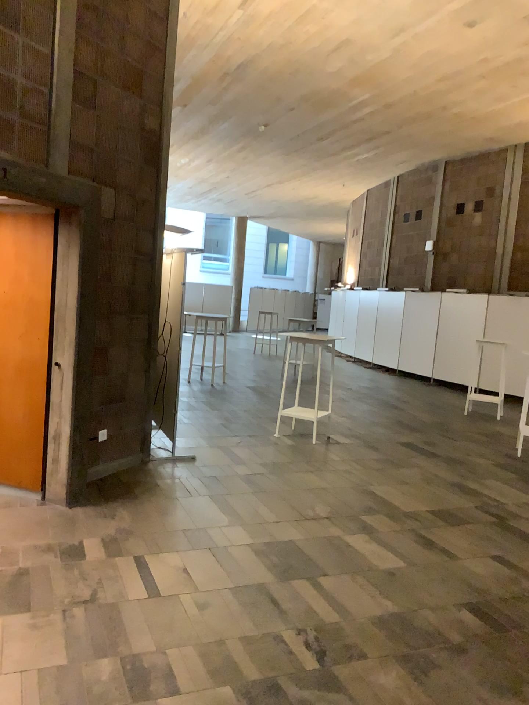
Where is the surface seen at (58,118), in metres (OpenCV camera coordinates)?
(-1.41, -1.55, 4.04)

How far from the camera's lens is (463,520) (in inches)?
174

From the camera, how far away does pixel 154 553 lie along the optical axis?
11.4 ft

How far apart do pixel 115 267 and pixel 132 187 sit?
0.69 m

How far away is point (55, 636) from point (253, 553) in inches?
51.1

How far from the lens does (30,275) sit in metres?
4.18

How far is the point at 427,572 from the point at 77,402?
2.56 metres

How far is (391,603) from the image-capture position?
122 inches

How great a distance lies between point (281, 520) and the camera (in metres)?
4.13

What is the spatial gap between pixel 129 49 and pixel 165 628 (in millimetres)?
4126

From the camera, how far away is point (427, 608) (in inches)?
121

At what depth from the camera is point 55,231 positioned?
13.4 ft

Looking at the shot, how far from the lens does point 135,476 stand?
4879mm

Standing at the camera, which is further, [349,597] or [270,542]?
[270,542]

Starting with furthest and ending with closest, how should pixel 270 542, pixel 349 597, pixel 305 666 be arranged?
pixel 270 542
pixel 349 597
pixel 305 666

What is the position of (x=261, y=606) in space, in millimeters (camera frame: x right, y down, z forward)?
(-9, 1319, 2973)

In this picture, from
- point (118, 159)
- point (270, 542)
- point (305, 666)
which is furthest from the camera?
point (118, 159)

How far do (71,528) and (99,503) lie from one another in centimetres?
47

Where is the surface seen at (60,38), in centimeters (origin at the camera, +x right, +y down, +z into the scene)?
(-138, -208, 400)

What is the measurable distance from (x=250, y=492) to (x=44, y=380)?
178cm

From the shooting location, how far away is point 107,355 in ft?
15.7
